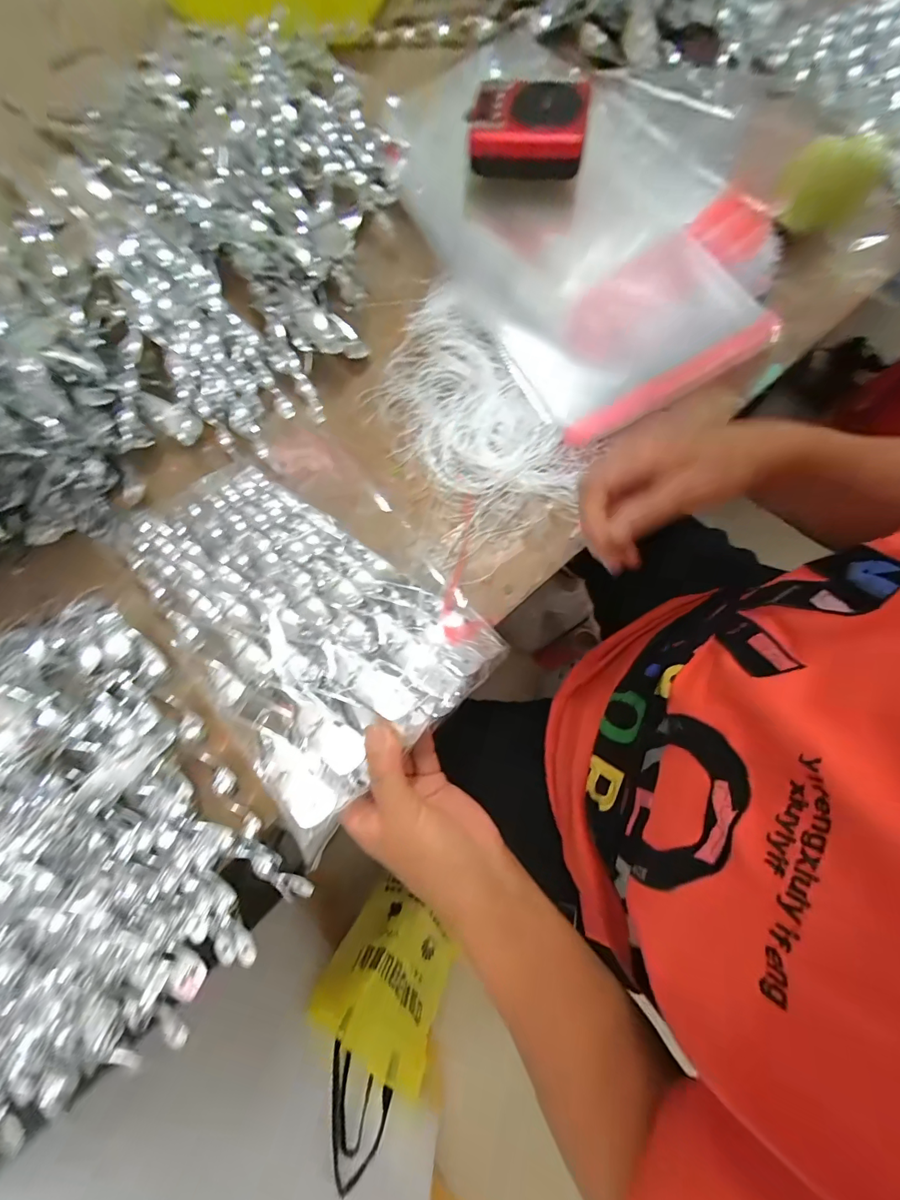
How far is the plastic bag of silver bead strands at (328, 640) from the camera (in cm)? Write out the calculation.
Edge pixels: (123, 517), (326, 842)
Real span: about 29.7 cm
Span in pixels = sqrt((326 - 123)^2 + (842 - 517)^2) = 383 px
Focal length: about 430 px
Depth = focal length * real span / span in pixels = 430 * 29.7 / 383 = 33.3 cm
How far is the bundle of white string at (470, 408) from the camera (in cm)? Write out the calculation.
Edge pixels: (429, 290), (532, 529)
Real span: about 24.6 cm
Span in pixels = sqrt((532 - 429)^2 + (529 - 290)^2) = 260 px
Depth = focal length * real span / span in pixels = 430 * 24.6 / 260 = 40.7 cm
